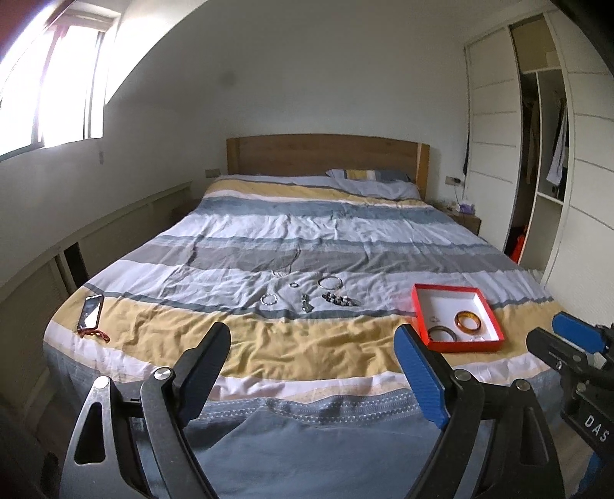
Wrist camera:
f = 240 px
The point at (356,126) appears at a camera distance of 1.84 m.
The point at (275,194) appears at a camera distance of 1.61 m.
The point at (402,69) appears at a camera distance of 1.55 m.
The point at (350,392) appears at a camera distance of 0.32 m.
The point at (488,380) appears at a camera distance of 0.32 m.
